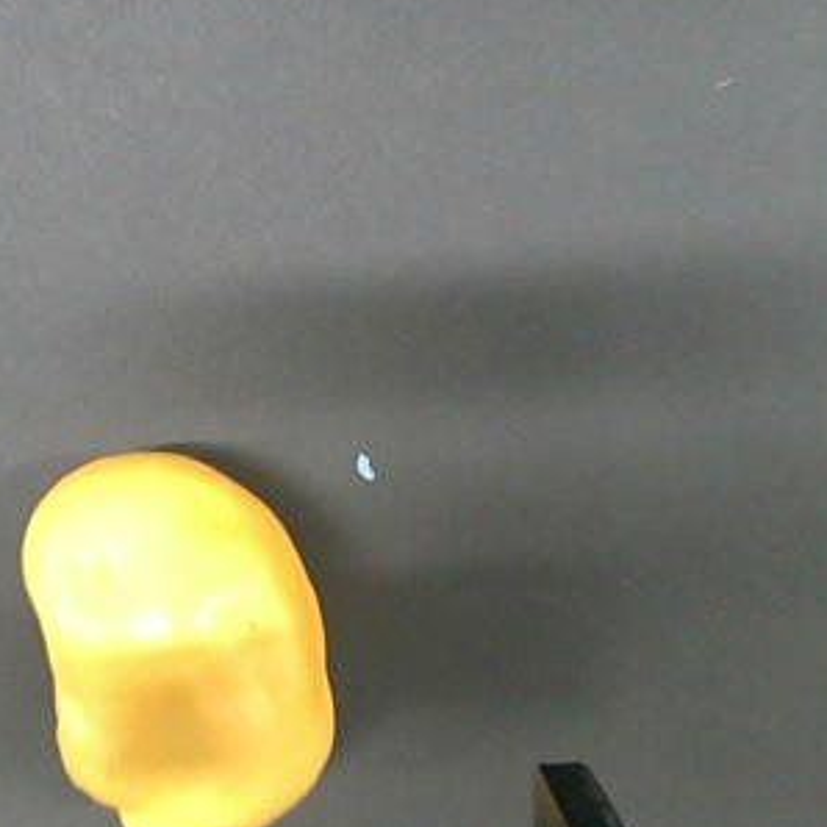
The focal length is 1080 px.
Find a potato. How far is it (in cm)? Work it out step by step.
Position in the image: (178, 642)
Endpoints: (55, 678), (324, 623)
Apparent size = sqrt((324 - 55)^2 + (678 - 623)^2) = 275 px
Physical size ≈ 5.8 cm
Depth = focal length * physical size / apparent size = 1080 * 5.8 / 275 = 22.8 cm
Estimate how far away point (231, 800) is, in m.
0.229
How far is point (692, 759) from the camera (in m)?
0.282
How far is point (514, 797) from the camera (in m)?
0.283
